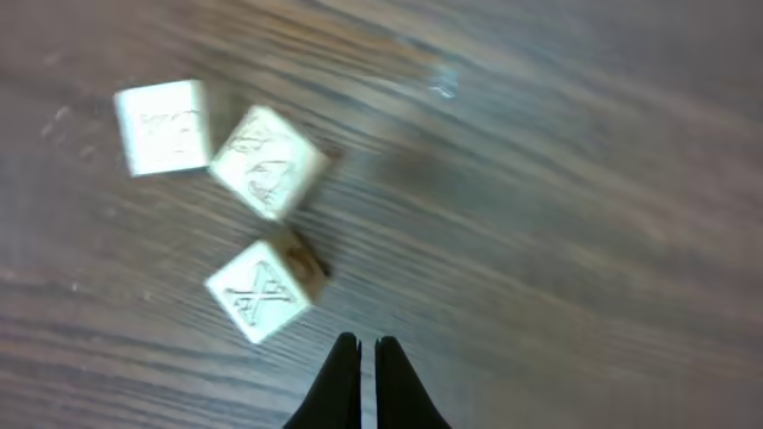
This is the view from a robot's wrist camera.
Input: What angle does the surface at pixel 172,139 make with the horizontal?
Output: 1 degree.
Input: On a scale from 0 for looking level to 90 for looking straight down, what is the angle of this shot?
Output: 80 degrees.
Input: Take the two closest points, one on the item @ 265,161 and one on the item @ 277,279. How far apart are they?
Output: 8 mm.
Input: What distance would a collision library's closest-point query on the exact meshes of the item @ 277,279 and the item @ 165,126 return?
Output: 32 mm.
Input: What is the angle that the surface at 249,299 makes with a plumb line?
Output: 89 degrees.
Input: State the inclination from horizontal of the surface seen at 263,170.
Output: 2 degrees.
